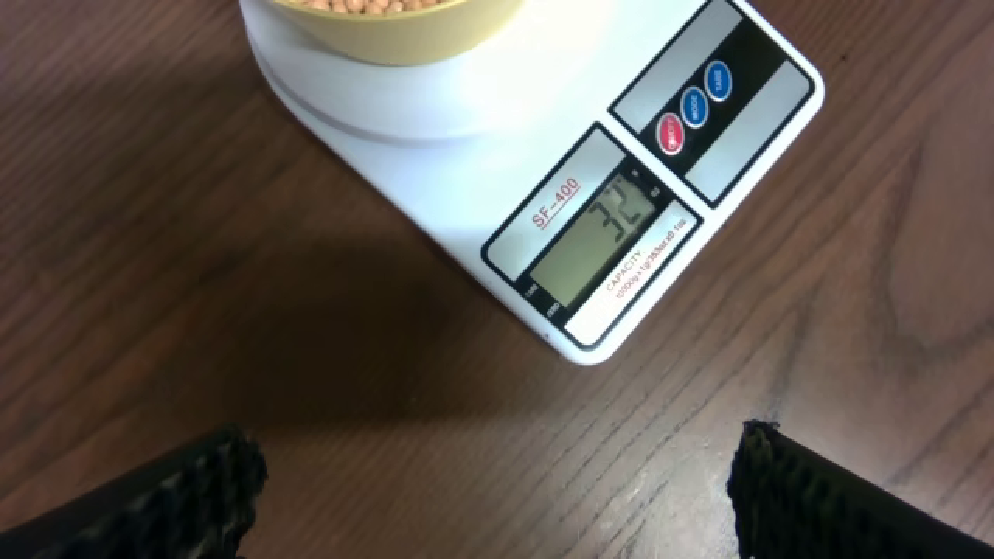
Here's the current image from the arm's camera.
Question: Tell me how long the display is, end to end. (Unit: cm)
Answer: About 5.1cm.

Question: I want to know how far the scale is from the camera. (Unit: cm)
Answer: About 18.8cm.

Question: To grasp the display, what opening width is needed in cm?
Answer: About 2.0cm.

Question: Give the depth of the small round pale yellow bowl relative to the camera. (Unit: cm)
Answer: About 14.3cm.

